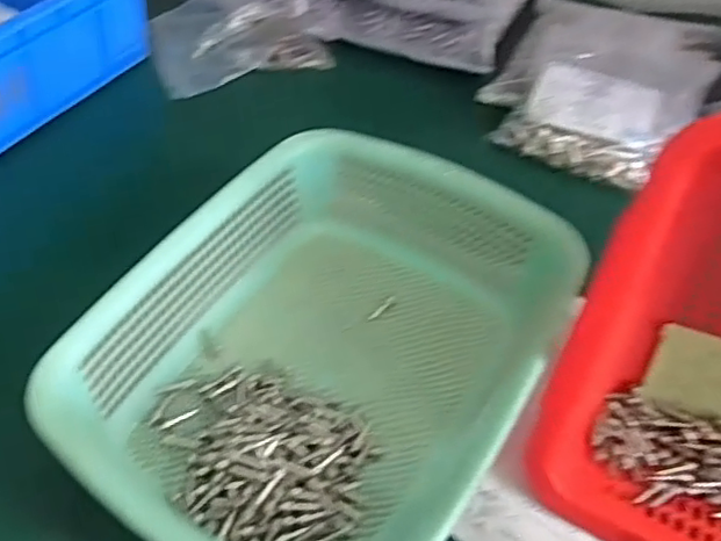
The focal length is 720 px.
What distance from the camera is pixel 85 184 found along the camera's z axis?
73.6cm

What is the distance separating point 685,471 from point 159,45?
1.968ft

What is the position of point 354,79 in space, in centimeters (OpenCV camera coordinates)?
(-1.0, -20.2, 75.3)

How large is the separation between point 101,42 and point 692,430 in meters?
0.578

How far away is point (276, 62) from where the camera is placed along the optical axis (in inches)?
27.98

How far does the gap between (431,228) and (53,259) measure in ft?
1.434

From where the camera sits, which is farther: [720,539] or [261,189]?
[261,189]

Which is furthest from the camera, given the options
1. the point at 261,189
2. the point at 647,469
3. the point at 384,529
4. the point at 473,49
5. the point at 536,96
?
the point at 473,49

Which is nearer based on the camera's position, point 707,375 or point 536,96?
point 707,375

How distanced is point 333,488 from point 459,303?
16.7cm

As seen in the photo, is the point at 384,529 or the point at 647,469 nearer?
the point at 384,529

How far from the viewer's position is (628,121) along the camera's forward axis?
0.628 metres

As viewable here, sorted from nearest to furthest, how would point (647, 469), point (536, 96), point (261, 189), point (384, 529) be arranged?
point (384, 529) < point (647, 469) < point (261, 189) < point (536, 96)

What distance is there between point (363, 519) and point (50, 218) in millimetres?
499

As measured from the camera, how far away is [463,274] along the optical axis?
1.662ft

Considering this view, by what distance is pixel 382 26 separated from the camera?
73.9cm

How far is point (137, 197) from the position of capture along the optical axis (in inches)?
29.89

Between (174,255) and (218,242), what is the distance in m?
0.038

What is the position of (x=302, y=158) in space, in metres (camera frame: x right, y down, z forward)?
(-0.043, -0.079, 0.500)

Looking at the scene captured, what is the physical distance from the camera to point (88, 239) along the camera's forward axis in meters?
0.747

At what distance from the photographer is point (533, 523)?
0.416 m

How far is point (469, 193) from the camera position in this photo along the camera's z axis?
0.493 metres

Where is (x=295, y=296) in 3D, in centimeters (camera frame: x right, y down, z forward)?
(-5.0, 1.9, 52.2)
